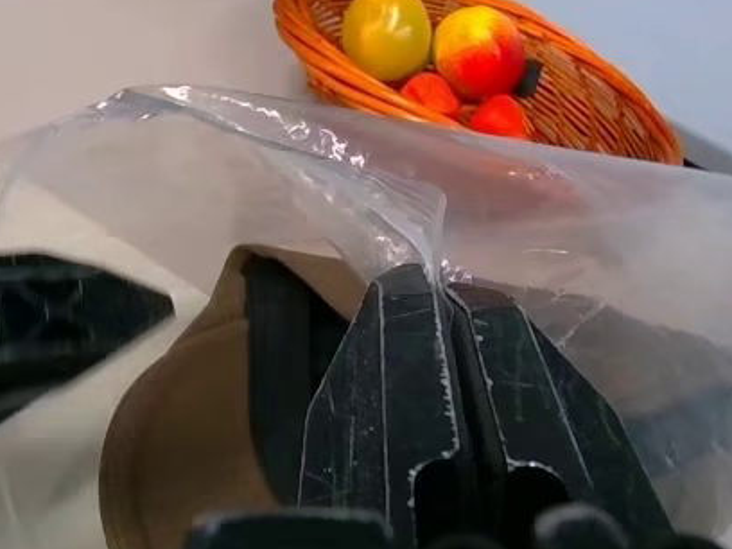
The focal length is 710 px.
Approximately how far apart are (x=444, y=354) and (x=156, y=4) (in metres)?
0.524

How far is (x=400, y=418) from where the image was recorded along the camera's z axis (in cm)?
6.8

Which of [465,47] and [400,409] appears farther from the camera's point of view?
[465,47]

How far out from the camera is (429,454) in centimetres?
6.4

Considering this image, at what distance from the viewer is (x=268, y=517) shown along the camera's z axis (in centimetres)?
6.3

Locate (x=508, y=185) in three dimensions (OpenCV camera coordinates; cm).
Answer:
(3.5, -2.2, 17.4)

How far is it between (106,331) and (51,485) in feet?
0.354

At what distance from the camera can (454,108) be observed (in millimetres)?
461

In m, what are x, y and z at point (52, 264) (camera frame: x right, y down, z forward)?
(-0.062, -0.002, 0.141)

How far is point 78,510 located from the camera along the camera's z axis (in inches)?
8.69

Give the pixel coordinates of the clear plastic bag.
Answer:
(268, 167)

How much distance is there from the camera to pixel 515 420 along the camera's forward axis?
68 mm

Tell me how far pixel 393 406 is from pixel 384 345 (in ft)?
0.033

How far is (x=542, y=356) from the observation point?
3.04 inches

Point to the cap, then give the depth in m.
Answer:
[169, 454], 0.188 m

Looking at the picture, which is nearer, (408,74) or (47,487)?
(47,487)

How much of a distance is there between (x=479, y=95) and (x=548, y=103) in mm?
68

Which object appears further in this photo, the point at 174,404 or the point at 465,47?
the point at 465,47

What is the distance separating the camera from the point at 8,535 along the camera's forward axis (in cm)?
21.3
